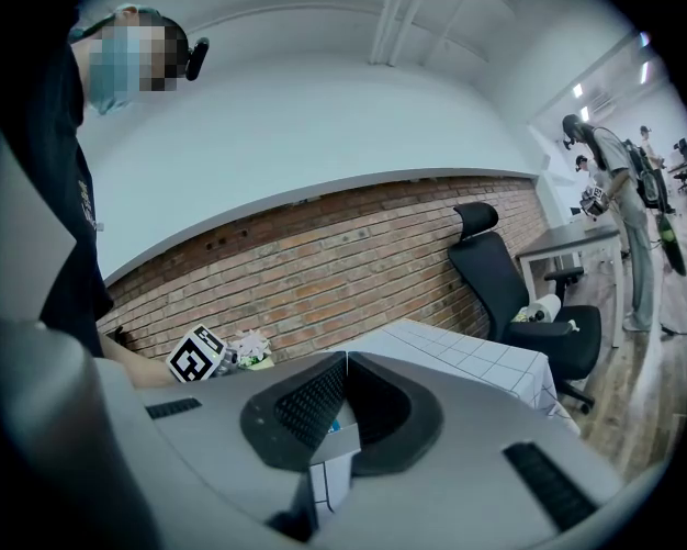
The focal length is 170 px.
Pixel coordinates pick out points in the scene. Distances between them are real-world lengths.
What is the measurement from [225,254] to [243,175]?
374 mm

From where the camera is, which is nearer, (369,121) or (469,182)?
(369,121)

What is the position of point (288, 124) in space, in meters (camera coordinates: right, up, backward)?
(-0.290, 0.784, -0.663)

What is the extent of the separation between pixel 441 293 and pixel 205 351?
0.961m

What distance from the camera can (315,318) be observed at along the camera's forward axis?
2.354 feet

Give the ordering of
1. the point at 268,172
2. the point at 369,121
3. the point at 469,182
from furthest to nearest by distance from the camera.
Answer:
the point at 469,182
the point at 369,121
the point at 268,172

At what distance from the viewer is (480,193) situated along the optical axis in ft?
3.180

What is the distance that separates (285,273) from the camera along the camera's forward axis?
0.723m

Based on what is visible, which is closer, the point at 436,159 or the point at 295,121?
the point at 295,121

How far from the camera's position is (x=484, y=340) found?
0.322 m

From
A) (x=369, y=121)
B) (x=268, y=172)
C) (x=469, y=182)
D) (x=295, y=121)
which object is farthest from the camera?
(x=469, y=182)

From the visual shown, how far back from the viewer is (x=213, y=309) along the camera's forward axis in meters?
0.657

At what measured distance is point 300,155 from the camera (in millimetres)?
650

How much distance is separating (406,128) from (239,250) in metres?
1.155

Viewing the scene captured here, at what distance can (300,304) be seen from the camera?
71.6 centimetres

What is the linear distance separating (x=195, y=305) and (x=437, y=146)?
5.252 ft

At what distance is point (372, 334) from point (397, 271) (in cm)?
32.4

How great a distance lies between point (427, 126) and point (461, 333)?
131.4 centimetres

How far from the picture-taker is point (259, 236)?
72.5 cm

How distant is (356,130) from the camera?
710 mm

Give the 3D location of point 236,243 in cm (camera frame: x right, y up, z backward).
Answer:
(-51.1, 15.1, -70.6)

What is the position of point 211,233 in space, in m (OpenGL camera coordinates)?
(-0.663, 0.208, -0.691)

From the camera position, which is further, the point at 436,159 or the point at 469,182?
the point at 469,182
